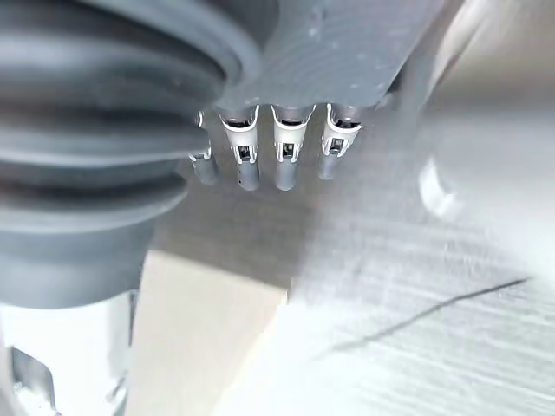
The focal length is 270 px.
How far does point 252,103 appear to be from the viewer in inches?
3.12

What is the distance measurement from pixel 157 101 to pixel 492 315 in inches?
34.46

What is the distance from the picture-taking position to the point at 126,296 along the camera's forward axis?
115 mm

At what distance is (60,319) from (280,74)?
11.9 cm

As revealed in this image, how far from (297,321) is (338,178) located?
48.1cm

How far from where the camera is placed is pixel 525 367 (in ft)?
2.222

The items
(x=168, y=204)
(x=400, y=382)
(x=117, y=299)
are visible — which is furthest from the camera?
(x=400, y=382)

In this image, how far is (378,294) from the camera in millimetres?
744

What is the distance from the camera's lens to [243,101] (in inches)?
3.11

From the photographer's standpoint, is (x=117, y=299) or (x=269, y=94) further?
(x=117, y=299)

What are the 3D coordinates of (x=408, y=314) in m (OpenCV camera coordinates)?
(0.386, 0.249, 0.737)

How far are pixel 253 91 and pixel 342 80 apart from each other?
0.074 ft

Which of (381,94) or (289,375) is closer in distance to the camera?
(381,94)

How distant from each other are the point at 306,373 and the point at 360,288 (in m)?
0.411

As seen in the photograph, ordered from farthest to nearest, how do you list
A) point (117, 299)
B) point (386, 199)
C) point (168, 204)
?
point (386, 199) > point (117, 299) > point (168, 204)

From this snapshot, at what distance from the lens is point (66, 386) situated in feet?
0.457

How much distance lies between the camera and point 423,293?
27.57 inches

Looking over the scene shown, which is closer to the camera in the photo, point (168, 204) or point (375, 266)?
point (168, 204)

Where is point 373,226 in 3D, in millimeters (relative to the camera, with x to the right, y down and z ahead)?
(271, 13, 679)

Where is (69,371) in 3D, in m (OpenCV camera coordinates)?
(-0.094, 0.072, 0.131)

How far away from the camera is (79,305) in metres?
0.100

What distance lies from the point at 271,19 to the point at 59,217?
0.179 ft

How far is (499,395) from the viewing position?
0.731 m
